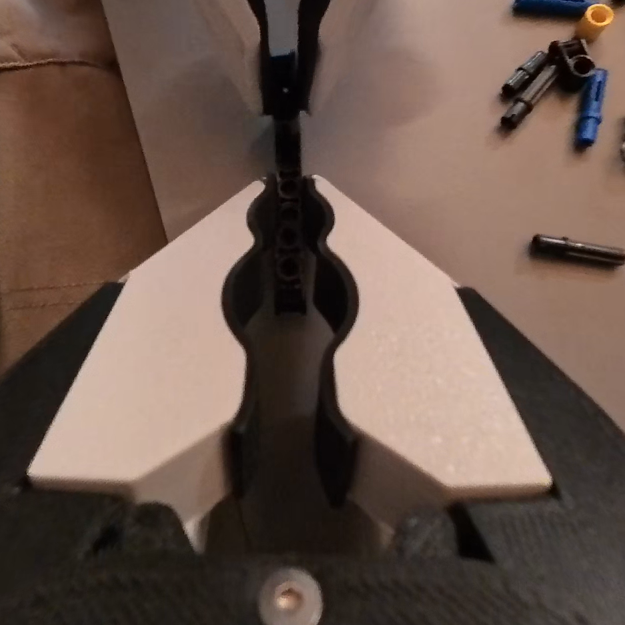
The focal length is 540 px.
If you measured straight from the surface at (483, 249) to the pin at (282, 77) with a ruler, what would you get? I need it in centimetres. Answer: 7.3
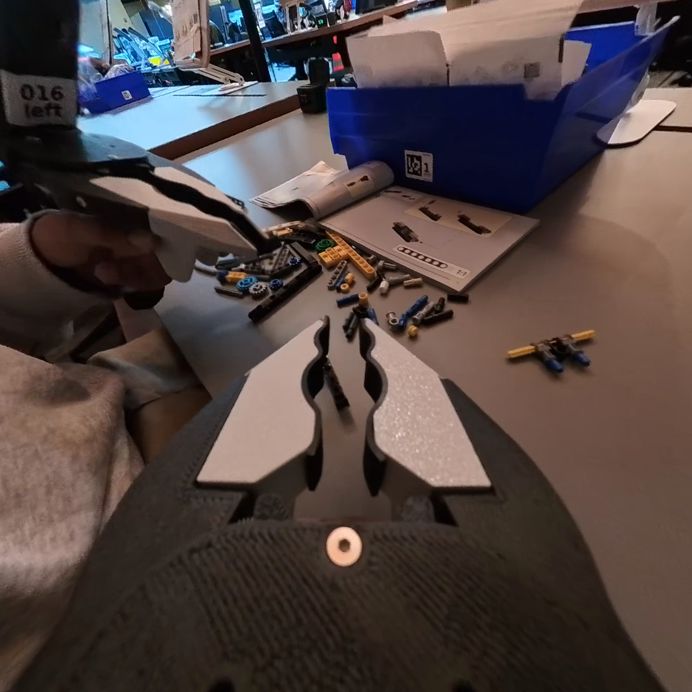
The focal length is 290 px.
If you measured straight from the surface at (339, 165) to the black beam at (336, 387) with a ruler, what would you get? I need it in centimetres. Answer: 43.4
